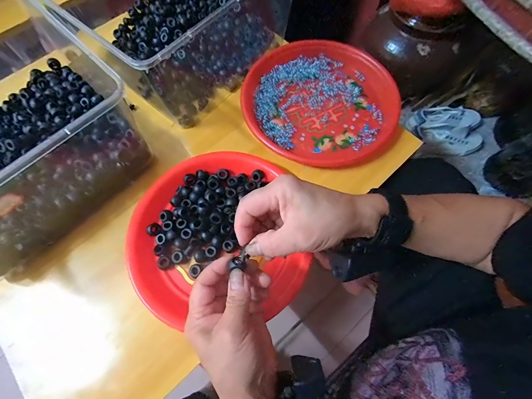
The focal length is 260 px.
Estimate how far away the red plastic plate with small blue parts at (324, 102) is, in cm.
41.2
